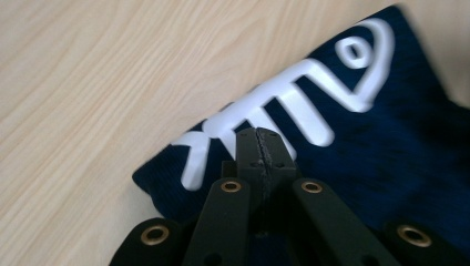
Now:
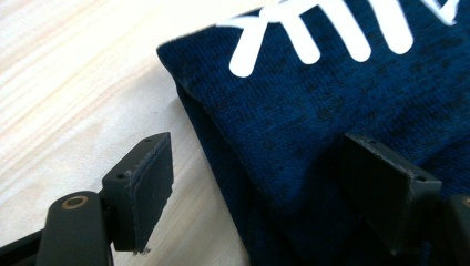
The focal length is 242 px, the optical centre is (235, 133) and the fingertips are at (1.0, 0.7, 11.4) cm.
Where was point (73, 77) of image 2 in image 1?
[69, 196]
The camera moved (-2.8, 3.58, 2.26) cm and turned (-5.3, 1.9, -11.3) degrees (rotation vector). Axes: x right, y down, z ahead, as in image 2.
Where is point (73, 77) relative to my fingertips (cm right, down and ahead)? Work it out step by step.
In image 1: (69, 196)
Lens distortion: small
Corrected for the turn = (69, 196) rotated by (5.3, -1.9, 11.3) degrees = (52, 139)
Disparity in y = 139 - 77 = 62 px
Pixels from centre = 139 - 133 = 6 px
Depth = (focal length * move down - pixels from centre * move ahead) / disparity = (242 * 3.58 - 6 * 2.26) / 62 = (866.36 - 13.56) / 62 = 852.8 / 62 = 13.8 cm
Right of the camera = (x - centre x) * depth / focal length = (73 - 235) * 13.8 / 242 = -9.2 cm
Down from the camera = (y - centre y) * depth / focal length = (77 - 133) * 13.8 / 242 = -3.2 cm
Offset = (right, down, depth) - fingertips = (-9.2, -3.2, 13.8) - (1.0, 0.7, 11.4) = (-10.2, -3.9, 2.4) cm
Is that point where the fingertips would close? no
